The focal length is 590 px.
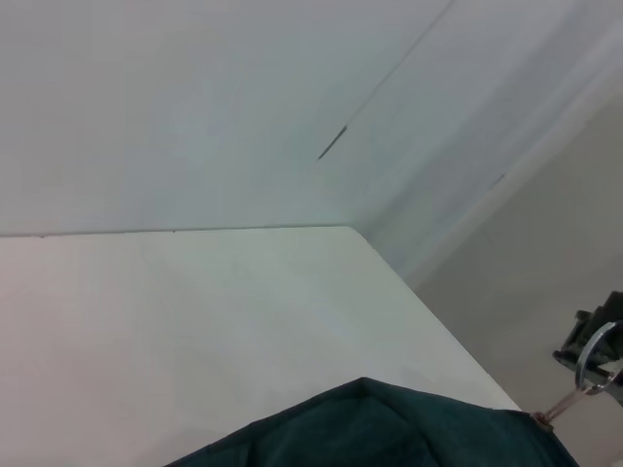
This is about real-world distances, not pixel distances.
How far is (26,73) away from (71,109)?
0.038 metres

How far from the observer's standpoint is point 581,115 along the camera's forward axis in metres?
1.290

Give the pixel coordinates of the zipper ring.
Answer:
(593, 359)

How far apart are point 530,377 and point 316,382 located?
1306 millimetres

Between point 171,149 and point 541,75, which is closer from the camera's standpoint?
point 171,149

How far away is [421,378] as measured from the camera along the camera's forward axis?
0.637 m

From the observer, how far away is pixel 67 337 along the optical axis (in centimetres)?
36.4

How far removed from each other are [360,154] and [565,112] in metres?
0.686

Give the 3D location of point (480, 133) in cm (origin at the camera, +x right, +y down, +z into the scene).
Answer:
(26.1, -15.3, 88.9)

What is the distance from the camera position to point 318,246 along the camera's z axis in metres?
0.701

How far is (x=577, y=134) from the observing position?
4.870 feet

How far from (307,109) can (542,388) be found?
4.605 ft

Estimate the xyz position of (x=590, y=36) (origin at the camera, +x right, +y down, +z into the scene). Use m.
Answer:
(0.405, -0.285, 0.852)

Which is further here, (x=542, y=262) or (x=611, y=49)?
(x=542, y=262)

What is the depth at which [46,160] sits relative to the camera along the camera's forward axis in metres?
0.352

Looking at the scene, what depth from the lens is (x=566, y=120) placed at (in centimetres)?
121.6

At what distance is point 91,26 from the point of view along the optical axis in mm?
298

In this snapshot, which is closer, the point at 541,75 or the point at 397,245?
the point at 541,75
